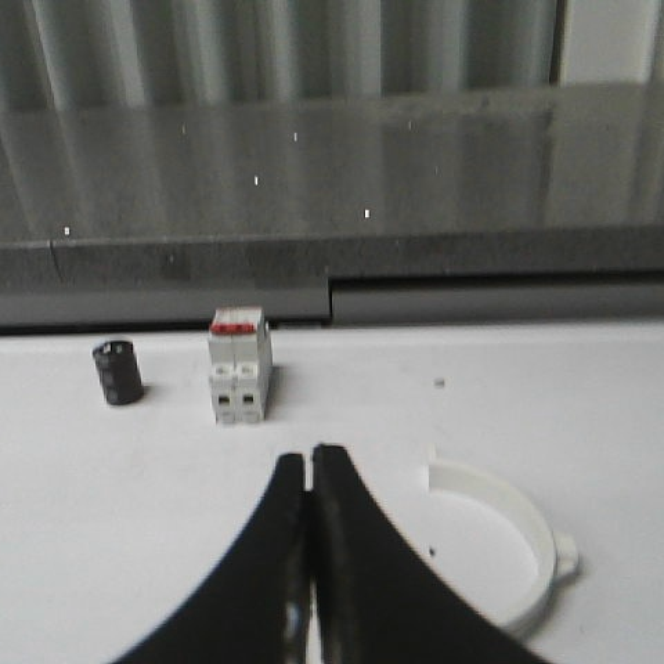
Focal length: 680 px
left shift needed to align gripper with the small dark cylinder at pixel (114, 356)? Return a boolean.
true
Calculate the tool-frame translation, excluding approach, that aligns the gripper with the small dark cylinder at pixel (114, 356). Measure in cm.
The in-plane displacement from the gripper axis to the small dark cylinder at pixel (114, 356) amounts to 14.6 centimeters to the left and 13.3 centimeters down.
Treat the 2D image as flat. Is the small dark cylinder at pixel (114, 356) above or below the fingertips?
In the 2D image, the small dark cylinder at pixel (114, 356) is above the fingertips.
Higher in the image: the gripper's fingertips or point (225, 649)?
The gripper's fingertips are higher in the image.
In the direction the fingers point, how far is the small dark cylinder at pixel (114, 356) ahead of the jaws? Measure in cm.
Depth-wise, along the approach, the small dark cylinder at pixel (114, 356) lies in front of the fingers by 36.1 centimeters.
